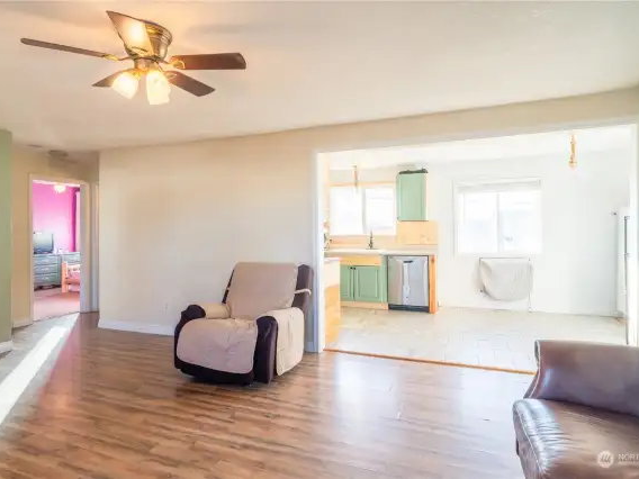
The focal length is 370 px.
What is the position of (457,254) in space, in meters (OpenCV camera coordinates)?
(2.24, 0.25, 6.08)

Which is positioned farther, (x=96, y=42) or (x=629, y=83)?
(x=629, y=83)

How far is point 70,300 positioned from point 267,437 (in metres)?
6.20

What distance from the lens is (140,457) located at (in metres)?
2.02

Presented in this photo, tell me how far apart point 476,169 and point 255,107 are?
4.12 metres

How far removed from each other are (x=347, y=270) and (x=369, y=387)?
323 cm

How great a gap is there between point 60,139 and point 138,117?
1.53m

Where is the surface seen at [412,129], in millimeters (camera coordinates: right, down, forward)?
(863, -1019, 3472)

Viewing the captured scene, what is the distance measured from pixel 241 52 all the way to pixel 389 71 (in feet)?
3.15

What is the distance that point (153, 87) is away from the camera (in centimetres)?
194

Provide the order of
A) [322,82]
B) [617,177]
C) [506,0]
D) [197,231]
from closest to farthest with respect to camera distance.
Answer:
1. [506,0]
2. [322,82]
3. [197,231]
4. [617,177]

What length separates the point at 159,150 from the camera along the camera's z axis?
180 inches

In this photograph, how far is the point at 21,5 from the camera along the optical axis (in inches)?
67.5

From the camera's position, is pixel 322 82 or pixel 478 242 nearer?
pixel 322 82

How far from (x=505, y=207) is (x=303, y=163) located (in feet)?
12.2

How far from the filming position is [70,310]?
19.4 feet

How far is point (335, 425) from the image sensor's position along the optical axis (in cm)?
235

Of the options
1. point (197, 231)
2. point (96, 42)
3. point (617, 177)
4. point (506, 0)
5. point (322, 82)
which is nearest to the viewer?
point (506, 0)

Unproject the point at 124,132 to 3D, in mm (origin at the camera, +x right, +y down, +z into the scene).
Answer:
(-2057, -1133, 3950)

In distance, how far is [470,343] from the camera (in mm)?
4053

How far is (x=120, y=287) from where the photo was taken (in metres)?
4.80

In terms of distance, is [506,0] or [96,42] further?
[96,42]

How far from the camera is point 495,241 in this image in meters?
5.98
